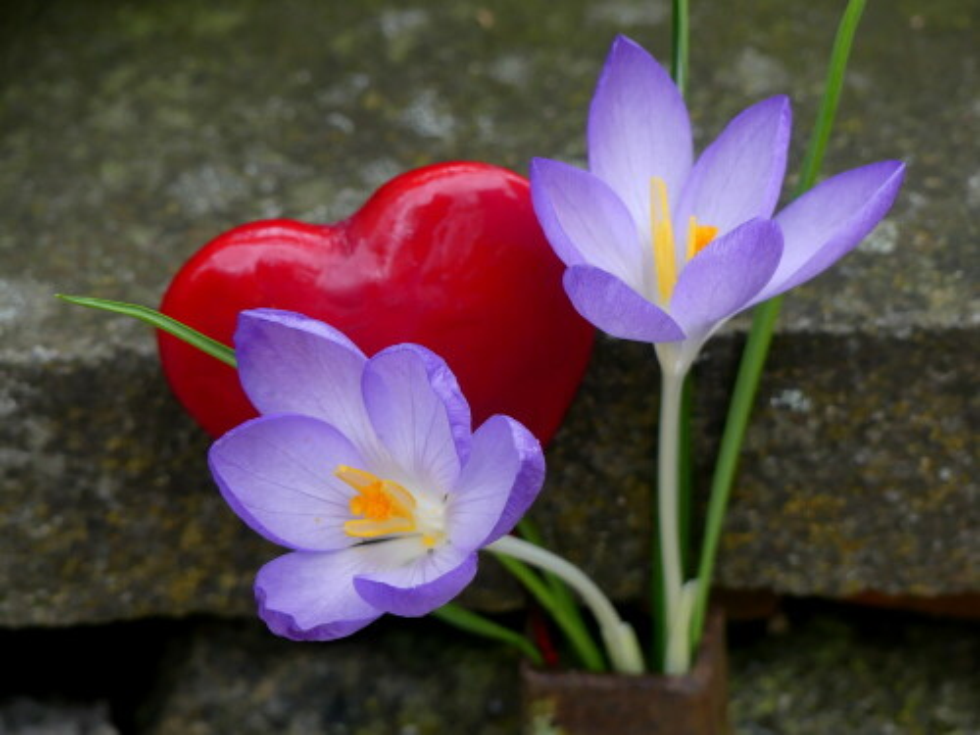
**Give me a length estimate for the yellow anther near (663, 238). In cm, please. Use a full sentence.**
Physically, the yellow anther near (663, 238) is about 2.1cm in length.

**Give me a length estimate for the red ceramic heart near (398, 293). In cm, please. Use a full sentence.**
Physically, the red ceramic heart near (398, 293) is about 7.1cm in length.

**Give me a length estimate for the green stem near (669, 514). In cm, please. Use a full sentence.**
Physically, the green stem near (669, 514) is about 5.6cm in length.

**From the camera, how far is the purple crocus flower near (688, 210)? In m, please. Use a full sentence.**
The distance from the camera to the purple crocus flower near (688, 210) is 0.361m.

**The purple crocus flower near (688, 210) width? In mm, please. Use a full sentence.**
To grasp the purple crocus flower near (688, 210), the gripper must open about 60mm.

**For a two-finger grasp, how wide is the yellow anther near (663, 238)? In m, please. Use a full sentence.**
The yellow anther near (663, 238) has a width of 0.003m.

